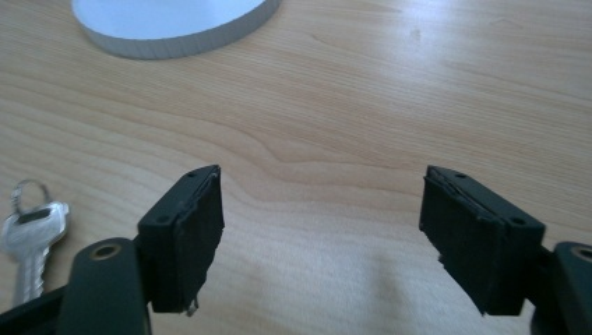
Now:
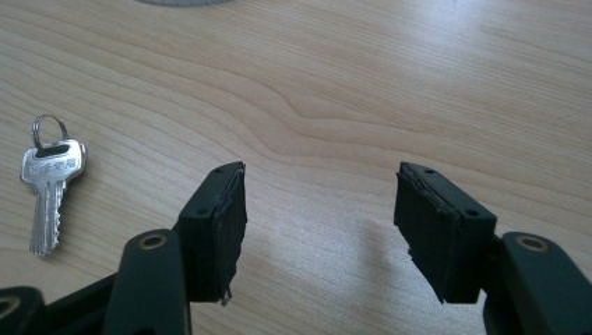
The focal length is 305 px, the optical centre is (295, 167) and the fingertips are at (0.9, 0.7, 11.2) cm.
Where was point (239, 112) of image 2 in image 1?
[220, 161]
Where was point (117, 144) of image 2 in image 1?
[100, 202]
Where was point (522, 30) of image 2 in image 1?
[482, 62]
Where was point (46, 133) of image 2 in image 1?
[28, 197]
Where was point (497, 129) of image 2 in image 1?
[468, 159]
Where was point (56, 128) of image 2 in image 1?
[39, 193]
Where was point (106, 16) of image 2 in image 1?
[87, 73]
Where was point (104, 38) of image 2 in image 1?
[84, 95]
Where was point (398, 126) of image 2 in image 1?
[374, 164]
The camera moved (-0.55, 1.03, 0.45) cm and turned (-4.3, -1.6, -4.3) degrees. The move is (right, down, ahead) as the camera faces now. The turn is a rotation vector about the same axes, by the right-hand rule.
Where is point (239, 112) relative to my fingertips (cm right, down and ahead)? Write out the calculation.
In image 1: (220, 161)
Lens distortion: small
Without the rotation = (220, 161) rotated by (4.3, 1.6, 4.3) degrees = (230, 133)
Shift in y = 133 - 112 = 21 px
Pixels from centre = 133 - 167 = -34 px
Depth = (focal length * move down - pixels from centre * move ahead) / shift = (305 * 1.03 - (-34) * 0.45) / 21 = (314.15 - (-15.3)) / 21 = 329.45 / 21 = 15.7 cm
Right of the camera = (x - centre x) * depth / focal length = (239 - 295) * 15.7 / 305 = -2.9 cm
Down from the camera = (y - centre y) * depth / focal length = (112 - 167) * 15.7 / 305 = -2.8 cm
Offset = (right, down, depth) - fingertips = (-2.9, -2.8, 15.7) - (0.9, 0.7, 11.2) = (-3.8, -3.5, 4.5) cm
Between the fingers? no
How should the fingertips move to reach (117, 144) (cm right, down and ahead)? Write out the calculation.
In image 1: (100, 202)
Lens distortion: small
Without the rotation = (100, 202) rotated by (4.3, 1.6, 4.3) degrees = (111, 165)
Shift in y = 165 - 144 = 21 px
Pixels from centre = 165 - 167 = -2 px
Depth = (focal length * move down - pixels from centre * move ahead) / shift = (305 * 1.03 - (-2) * 0.45) / 21 = (314.15 - (-0.9)) / 21 = 315.05 / 21 = 15.0 cm
Right of the camera = (x - centre x) * depth / focal length = (117 - 295) * 15.0 / 305 = -8.8 cm
Down from the camera = (y - centre y) * depth / focal length = (144 - 167) * 15.0 / 305 = -1.1 cm
Offset = (right, down, depth) - fingertips = (-8.8, -1.1, 15.0) - (0.9, 0.7, 11.2) = (-9.7, -1.8, 3.8) cm
Between the fingers? no
